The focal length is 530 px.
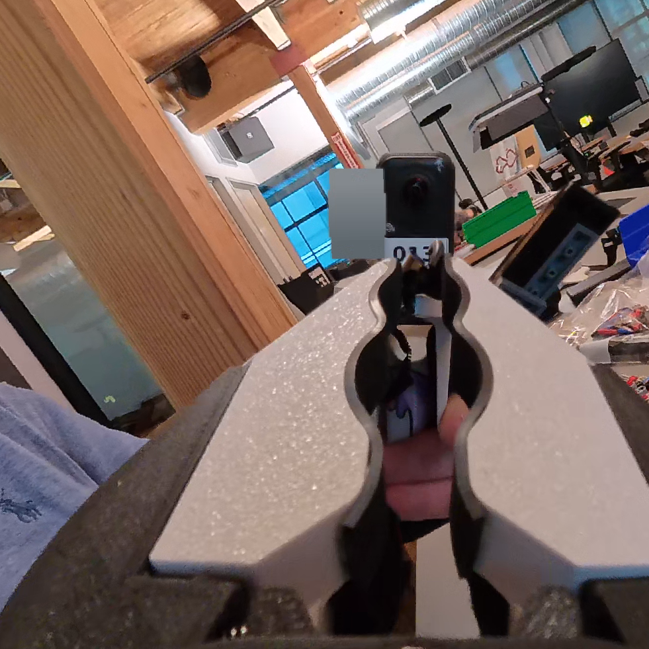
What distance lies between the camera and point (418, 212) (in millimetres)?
298

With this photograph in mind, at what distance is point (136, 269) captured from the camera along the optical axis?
799mm

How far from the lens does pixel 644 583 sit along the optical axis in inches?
2.24

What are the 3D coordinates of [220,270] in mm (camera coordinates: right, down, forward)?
(-134, -77, 784)

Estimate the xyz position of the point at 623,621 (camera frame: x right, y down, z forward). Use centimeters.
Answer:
(3.3, 3.2, 5.4)

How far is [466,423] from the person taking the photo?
8.4 centimetres

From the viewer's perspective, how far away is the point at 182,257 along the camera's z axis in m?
0.782

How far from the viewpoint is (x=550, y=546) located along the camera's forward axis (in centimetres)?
6.2

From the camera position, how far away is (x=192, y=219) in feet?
2.572

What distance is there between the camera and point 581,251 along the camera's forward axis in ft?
0.436

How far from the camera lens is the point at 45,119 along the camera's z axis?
0.779 m
